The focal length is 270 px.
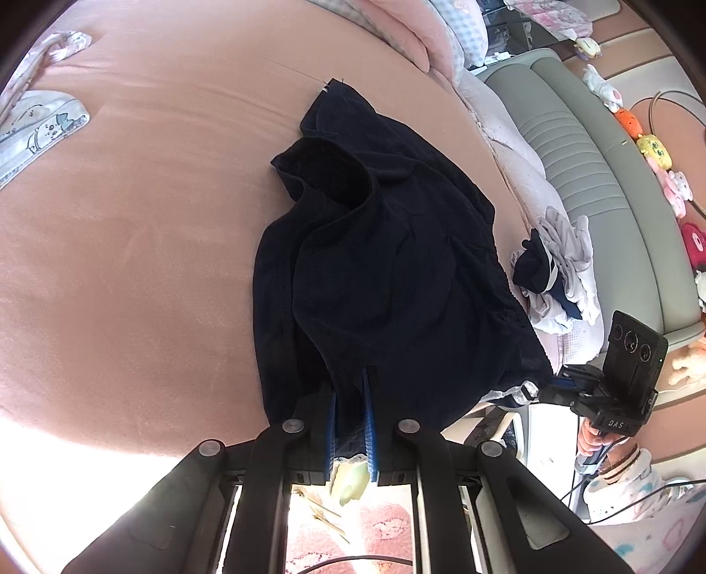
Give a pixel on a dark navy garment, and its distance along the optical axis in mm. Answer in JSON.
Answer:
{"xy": [374, 265], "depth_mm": 171}

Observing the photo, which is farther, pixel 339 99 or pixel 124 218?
pixel 339 99

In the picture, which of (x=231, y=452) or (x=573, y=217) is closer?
(x=231, y=452)

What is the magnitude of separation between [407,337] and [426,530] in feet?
0.438

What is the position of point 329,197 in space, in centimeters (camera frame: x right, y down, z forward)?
(-1.3, -6.4, 15.4)

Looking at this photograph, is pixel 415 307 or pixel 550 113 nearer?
pixel 415 307

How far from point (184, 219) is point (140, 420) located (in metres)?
0.105

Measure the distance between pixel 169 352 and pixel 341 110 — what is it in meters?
0.248

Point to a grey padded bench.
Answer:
[574,133]

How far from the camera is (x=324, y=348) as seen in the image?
0.128 metres

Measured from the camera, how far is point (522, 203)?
0.531 m

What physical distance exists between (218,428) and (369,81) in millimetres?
473

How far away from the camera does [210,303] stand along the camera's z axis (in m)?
0.124

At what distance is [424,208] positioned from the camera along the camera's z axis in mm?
228

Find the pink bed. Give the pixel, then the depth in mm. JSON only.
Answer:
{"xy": [133, 221], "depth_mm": 108}

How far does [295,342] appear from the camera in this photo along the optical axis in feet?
0.427

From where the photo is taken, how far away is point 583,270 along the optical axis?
27.4cm

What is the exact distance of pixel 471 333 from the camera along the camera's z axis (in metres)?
0.197

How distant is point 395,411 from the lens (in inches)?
3.49

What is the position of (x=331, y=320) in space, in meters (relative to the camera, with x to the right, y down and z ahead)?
(-0.011, 0.008, 0.144)
